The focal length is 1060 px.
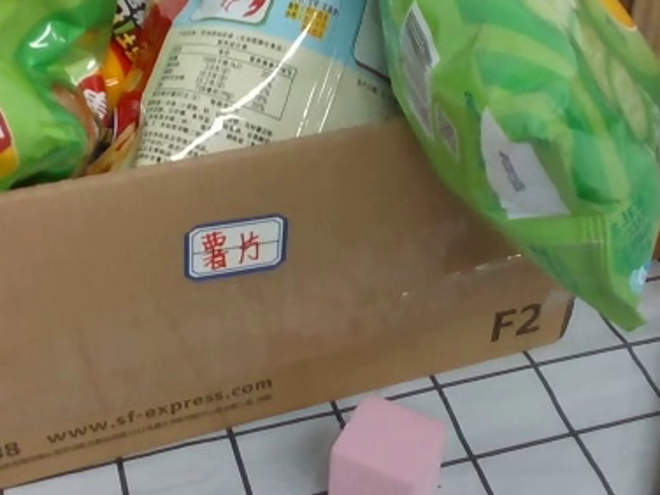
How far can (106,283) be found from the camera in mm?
377

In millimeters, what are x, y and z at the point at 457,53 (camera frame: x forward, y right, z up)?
(328, 39, 60)

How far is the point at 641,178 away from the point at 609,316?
2.44 inches

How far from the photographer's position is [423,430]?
42.4 cm

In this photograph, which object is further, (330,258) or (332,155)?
(330,258)

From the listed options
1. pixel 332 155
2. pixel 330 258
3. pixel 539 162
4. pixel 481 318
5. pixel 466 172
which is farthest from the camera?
pixel 481 318

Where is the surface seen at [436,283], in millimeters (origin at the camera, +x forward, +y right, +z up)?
(446, 45, -15)

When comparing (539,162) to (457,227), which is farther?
(457,227)

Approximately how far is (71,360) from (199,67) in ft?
0.397

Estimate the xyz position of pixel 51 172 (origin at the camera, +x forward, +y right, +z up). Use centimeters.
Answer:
(35.2, -9.2, 2.5)

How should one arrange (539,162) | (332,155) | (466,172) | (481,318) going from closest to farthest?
1. (539,162)
2. (466,172)
3. (332,155)
4. (481,318)

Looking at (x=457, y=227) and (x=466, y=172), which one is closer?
(x=466, y=172)

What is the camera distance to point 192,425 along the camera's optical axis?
0.456 metres

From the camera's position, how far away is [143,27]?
1.517 feet

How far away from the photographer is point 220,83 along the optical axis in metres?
0.401

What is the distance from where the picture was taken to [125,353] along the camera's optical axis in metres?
0.406

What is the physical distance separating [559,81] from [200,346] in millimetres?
182

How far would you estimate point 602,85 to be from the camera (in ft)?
1.059

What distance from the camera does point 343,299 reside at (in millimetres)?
431

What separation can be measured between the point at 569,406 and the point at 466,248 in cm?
10.3

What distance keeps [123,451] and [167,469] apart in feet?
0.066

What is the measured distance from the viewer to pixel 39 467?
17.22 inches

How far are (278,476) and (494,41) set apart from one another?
0.218 meters
